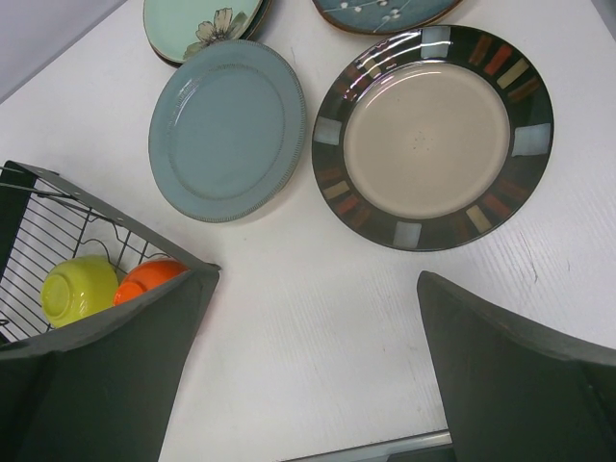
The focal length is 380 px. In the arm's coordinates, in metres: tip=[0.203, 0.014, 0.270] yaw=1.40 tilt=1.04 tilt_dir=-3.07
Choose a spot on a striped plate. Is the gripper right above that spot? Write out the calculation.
Striped plate: pixel (431, 135)
Spot straight below the gripper: (404, 278)
Error right in the picture ≈ 0.034 m
Error up in the picture ≈ 0.142 m
Picture right, in the arm's axes = (cos(yaw), sin(yaw)) = (cos(1.40), sin(1.40)) = (0.170, 0.985)
Picture up, in the arm's axes = (-sin(yaw), cos(yaw)) = (-0.985, 0.170)
Move = error right · picture right + error up · picture up = 0.034 · (0.170, 0.985) + 0.142 · (-0.985, 0.170) = (-0.134, 0.058) m
Goal = tip + move = (0.203, 0.014) + (-0.134, 0.058) = (0.069, 0.072) m
Length of the move = √((-0.134)² + 0.058²) = 0.146 m
Lined up (within 0.02 m)? 0.146 ≥ 0.02, so no
